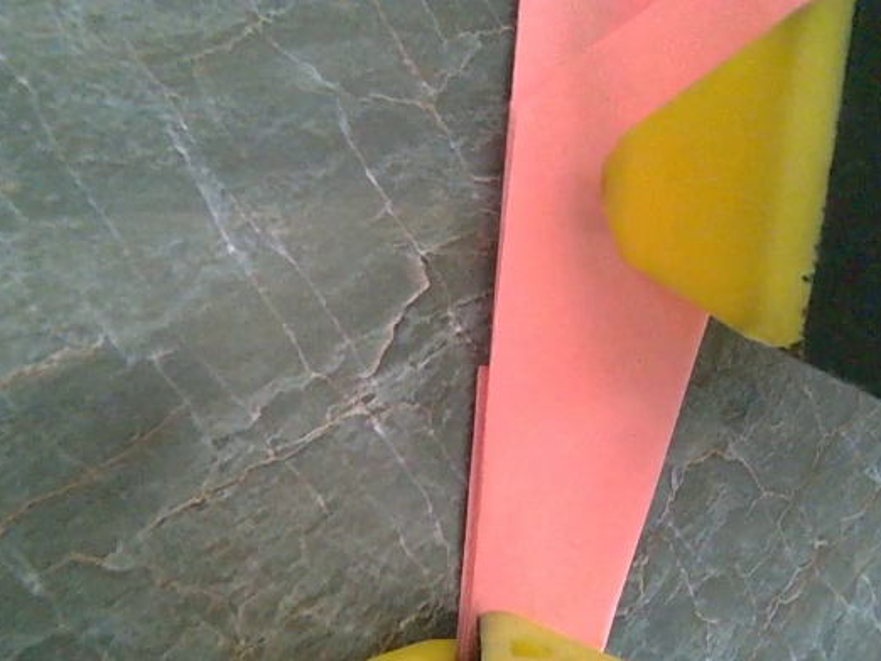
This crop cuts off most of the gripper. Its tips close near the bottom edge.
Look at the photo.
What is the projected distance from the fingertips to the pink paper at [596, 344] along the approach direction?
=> I'd say 3.0 cm.
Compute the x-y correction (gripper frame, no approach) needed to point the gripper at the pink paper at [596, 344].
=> You'd move 1.9 cm to the right and 3.5 cm up.
